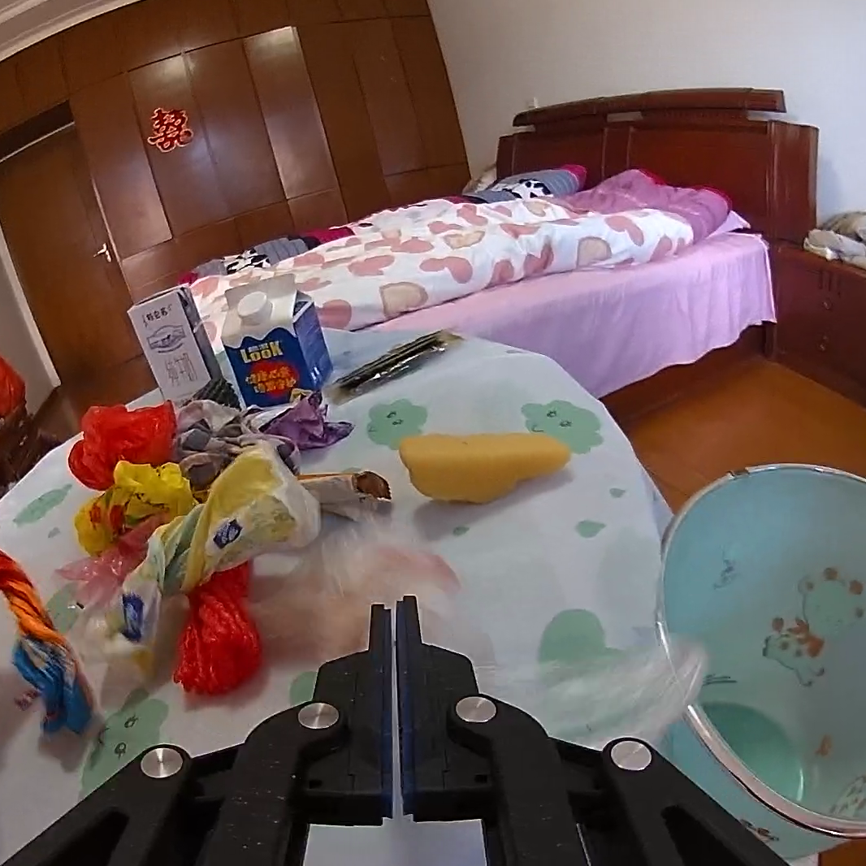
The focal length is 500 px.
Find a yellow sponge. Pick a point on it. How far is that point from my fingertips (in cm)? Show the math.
Where the fingertips would meet: pixel (388, 628), depth ≈ 12.9 cm
Yellow sponge: pixel (481, 461), depth ≈ 24.0 cm
Ahead = object depth - fingertip depth = 24.0 - 12.9 = 11.1 cm
Right of the fingertips ≈ 4.6 cm
Down from the fingertips ≈ -5.0 cm
Distance = sqrt(ahead^2 + right^2 + down^2) = sqrt(11.1^2 + 4.6^2 + (-5.0)^2) = 13.0 cm
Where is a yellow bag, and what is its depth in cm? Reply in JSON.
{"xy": [132, 506], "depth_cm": 25.2}
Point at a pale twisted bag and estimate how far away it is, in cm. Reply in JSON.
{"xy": [229, 526], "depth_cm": 19.0}
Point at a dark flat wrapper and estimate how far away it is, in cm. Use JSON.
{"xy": [400, 360], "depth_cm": 41.0}
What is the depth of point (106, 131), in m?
2.243
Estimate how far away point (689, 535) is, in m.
0.229
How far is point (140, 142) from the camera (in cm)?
239.0
